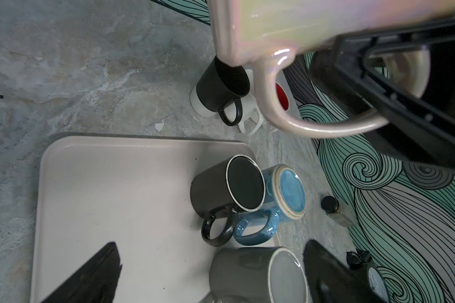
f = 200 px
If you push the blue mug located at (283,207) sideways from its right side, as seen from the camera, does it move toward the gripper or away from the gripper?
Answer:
Toward the gripper.
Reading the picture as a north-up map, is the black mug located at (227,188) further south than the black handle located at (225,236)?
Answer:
No.
